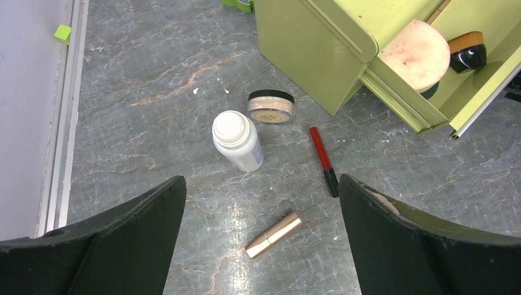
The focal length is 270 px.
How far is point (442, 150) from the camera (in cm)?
36.4
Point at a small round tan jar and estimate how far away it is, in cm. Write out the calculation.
Position in the image: (270, 102)
Edges: (247, 106), (293, 106)
Size in pixels = 293 − 247 = 46 px
Physical size ≈ 5.8 cm
Distance = focal length × physical size ÷ size in pixels = 270 × 5.8 ÷ 46 = 34.0 cm
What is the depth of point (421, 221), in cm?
8.3
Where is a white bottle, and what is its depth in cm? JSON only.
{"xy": [234, 131], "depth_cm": 22.9}
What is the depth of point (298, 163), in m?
0.370
